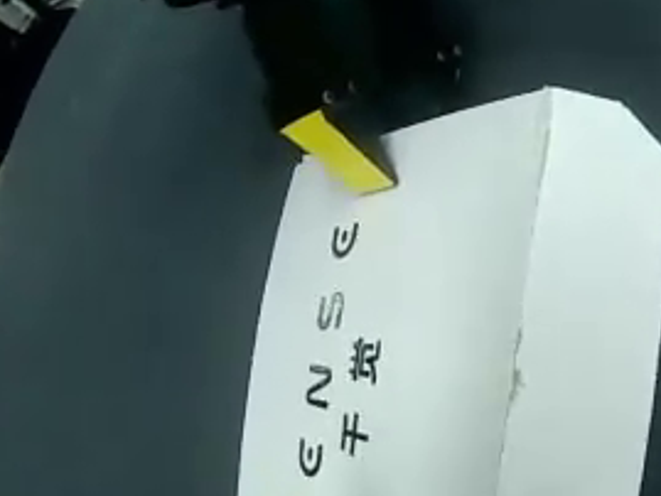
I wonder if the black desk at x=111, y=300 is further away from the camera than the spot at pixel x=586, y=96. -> yes
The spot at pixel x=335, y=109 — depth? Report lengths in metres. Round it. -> 0.16 m or so.
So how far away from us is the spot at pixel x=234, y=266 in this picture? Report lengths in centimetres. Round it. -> Depth: 31 cm.
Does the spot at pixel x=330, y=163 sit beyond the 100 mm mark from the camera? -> yes
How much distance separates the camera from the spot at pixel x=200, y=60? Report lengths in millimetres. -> The spot at pixel x=200, y=60 sits about 387 mm away.
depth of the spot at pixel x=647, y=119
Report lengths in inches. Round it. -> 9 in or so.
